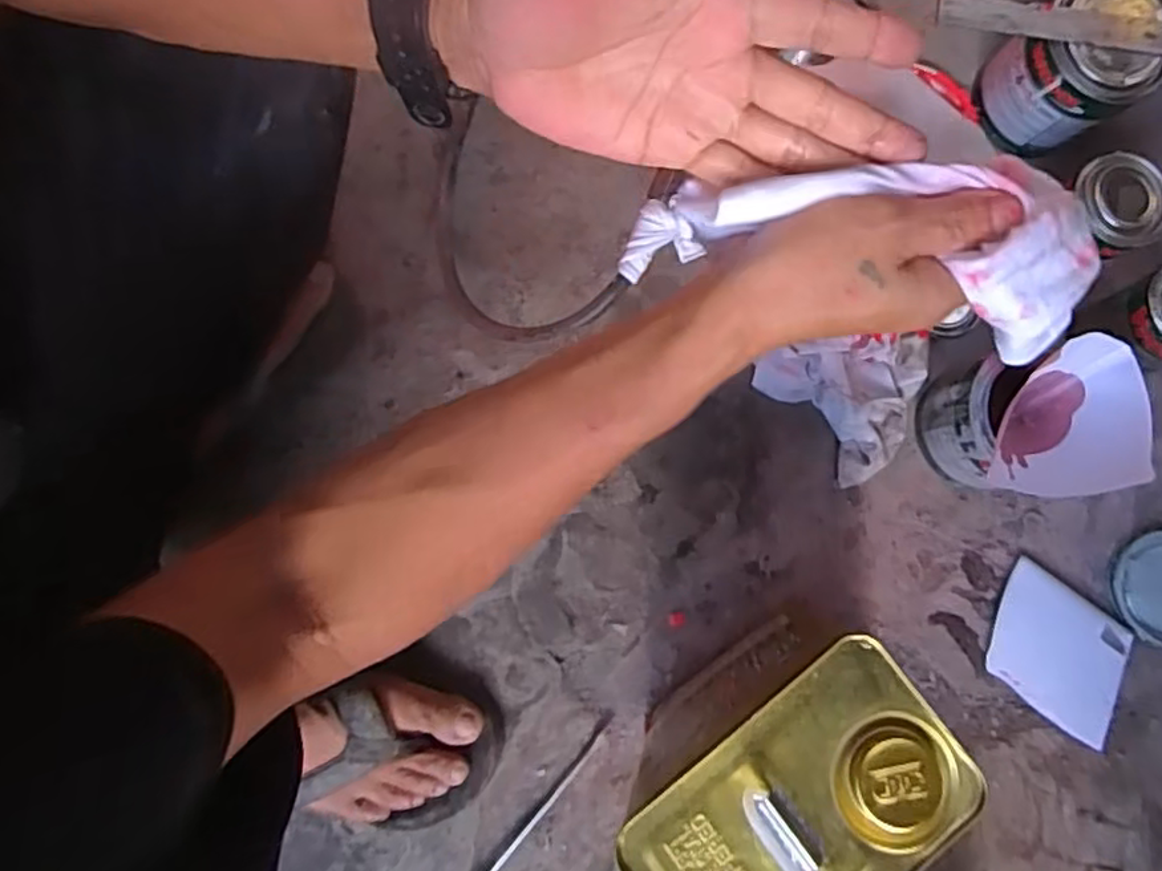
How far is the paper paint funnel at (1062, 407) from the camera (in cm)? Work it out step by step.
Edge pixels: (1075, 337), (1075, 498)
Real size ~ 11.1 cm
Size in pixels = 498 - 337 = 161 px
Focal length ~ 790 px
Depth = focal length * real size / size in pixels = 790 * 11.1 / 161 = 54.5 cm
